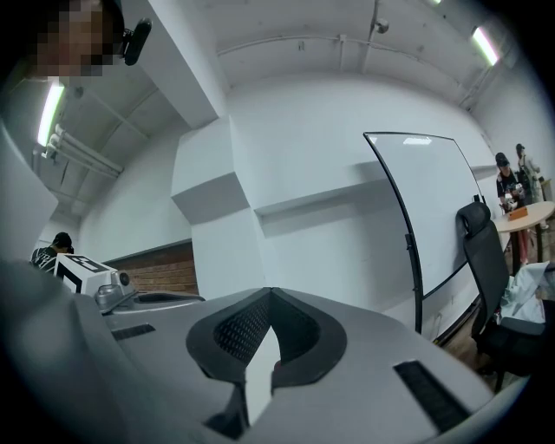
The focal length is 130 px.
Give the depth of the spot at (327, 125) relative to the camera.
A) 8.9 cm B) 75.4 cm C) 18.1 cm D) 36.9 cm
B

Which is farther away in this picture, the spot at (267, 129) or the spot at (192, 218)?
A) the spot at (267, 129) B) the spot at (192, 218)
A

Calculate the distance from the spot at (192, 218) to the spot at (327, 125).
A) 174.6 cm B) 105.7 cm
B

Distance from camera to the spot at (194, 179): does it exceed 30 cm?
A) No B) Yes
B

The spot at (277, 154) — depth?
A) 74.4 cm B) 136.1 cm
A

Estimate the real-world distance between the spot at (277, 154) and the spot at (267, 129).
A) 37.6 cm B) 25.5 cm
B

